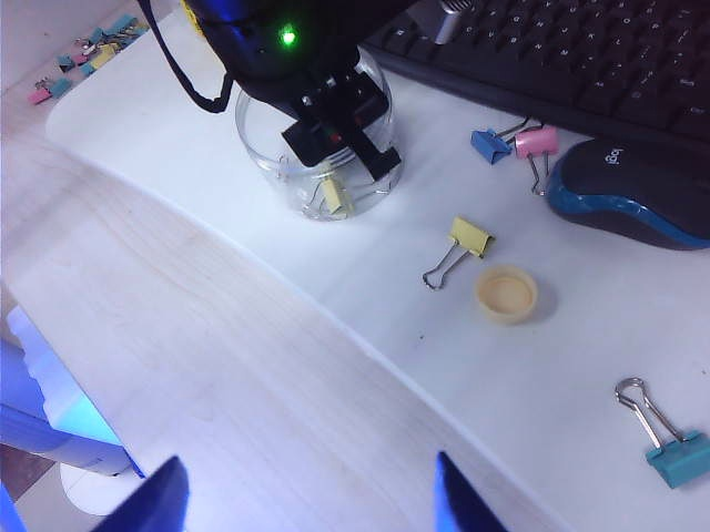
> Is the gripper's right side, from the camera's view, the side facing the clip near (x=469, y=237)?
Yes.
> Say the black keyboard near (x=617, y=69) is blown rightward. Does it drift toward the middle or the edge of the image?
The edge.
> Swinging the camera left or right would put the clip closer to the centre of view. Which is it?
Right.
